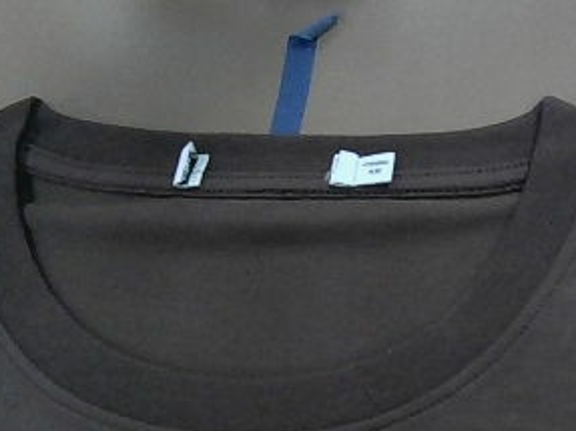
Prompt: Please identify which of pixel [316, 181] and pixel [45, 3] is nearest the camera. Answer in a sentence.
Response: Of the two, pixel [316, 181] and pixel [45, 3], the one nearest the camera is pixel [316, 181].

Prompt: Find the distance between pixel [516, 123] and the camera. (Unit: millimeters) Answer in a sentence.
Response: From the look of it, pixel [516, 123] is 282 mm from the camera.

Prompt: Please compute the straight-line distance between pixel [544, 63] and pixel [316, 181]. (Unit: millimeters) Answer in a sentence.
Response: The distance of pixel [544, 63] from pixel [316, 181] is about 82 mm.

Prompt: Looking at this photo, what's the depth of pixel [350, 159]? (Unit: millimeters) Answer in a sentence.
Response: The picture puts pixel [350, 159] at a depth of 287 mm.

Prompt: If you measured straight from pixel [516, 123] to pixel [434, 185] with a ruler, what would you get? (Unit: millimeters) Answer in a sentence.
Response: The straight-line distance between pixel [516, 123] and pixel [434, 185] is 33 mm.

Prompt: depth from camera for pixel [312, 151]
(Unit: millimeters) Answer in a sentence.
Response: The distance between the lens and pixel [312, 151] is 293 mm.

